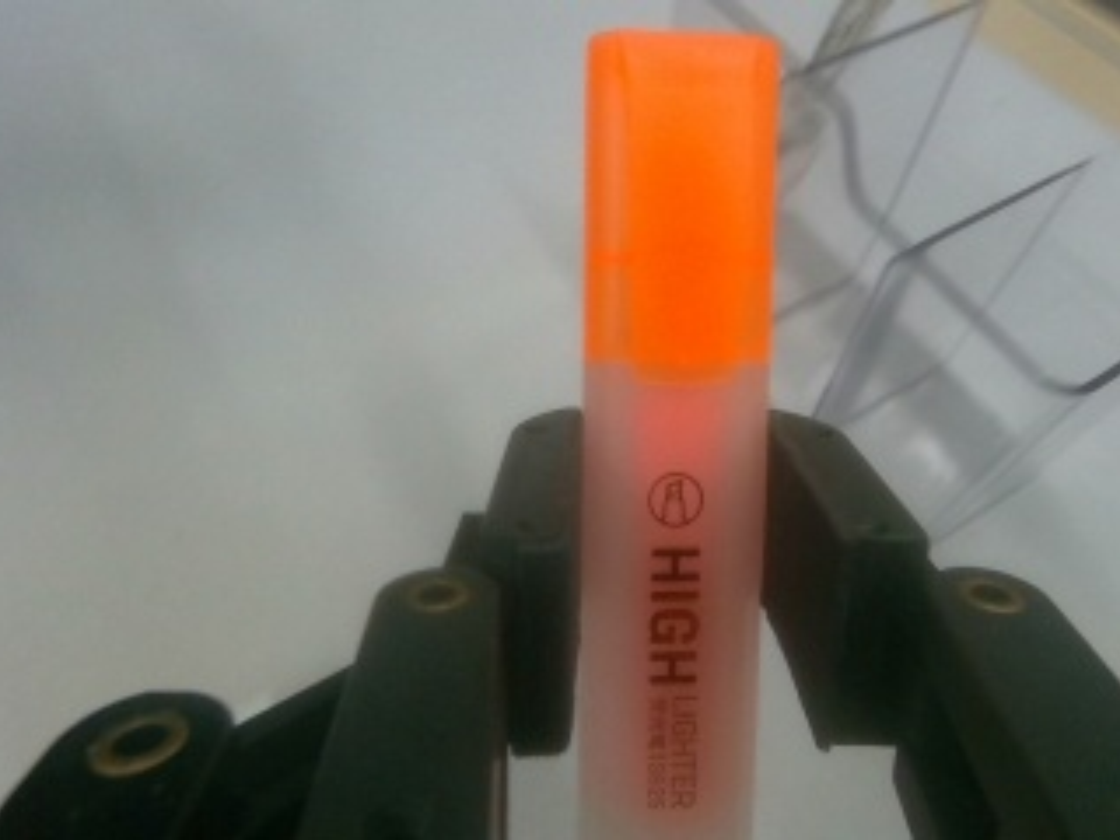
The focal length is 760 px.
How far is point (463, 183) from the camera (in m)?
0.275
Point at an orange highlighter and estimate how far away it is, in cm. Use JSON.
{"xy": [680, 155], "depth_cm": 7.1}
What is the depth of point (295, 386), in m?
0.231
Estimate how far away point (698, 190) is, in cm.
7.2
